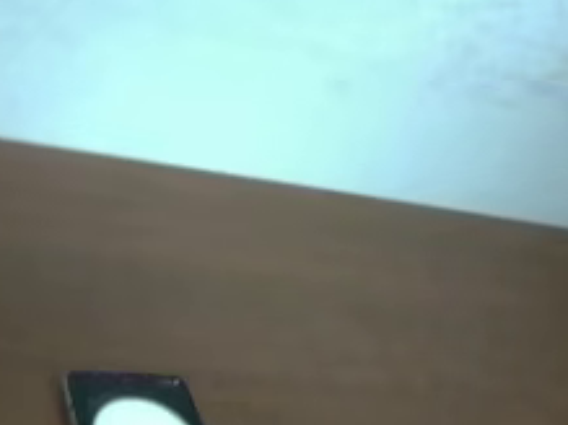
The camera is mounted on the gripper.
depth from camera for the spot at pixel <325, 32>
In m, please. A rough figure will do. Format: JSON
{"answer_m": 0.71}
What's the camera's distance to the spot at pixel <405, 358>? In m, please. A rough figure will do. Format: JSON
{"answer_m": 0.60}
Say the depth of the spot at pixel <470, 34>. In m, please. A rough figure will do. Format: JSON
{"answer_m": 0.76}
